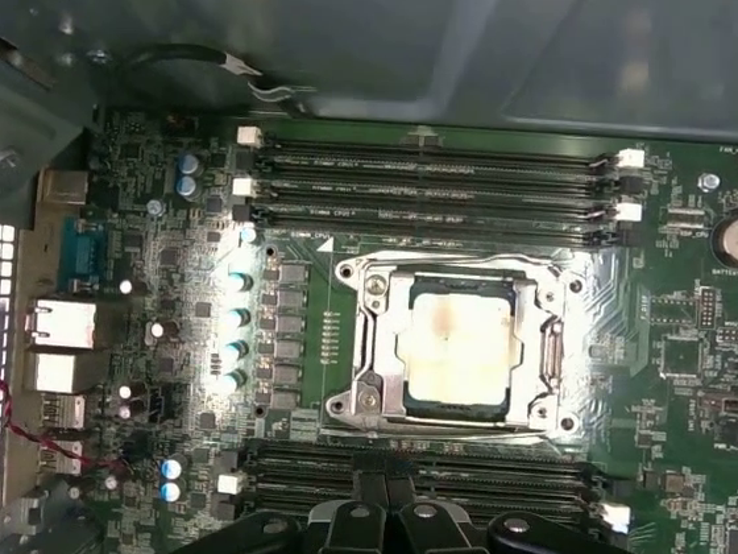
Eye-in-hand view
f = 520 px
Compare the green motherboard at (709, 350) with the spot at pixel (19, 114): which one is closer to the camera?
the spot at pixel (19, 114)
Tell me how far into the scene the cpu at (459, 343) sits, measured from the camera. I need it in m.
approximately 0.210m
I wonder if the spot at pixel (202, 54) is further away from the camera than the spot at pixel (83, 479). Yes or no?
no
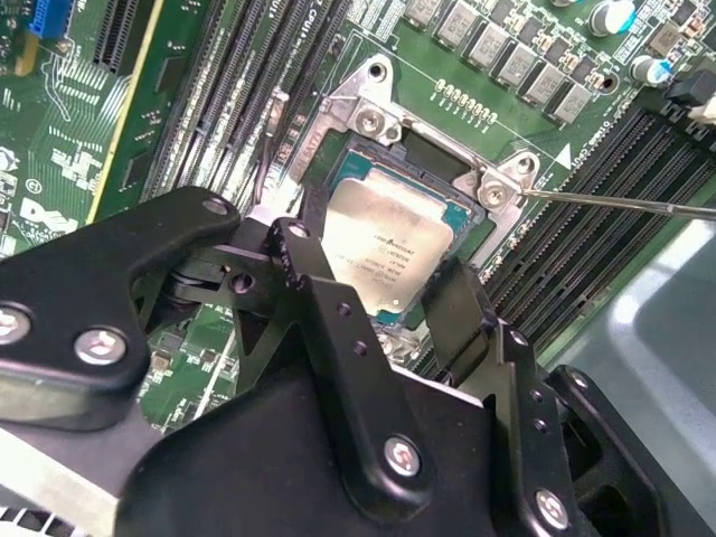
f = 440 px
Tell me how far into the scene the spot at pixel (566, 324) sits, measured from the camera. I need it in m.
approximately 0.173m
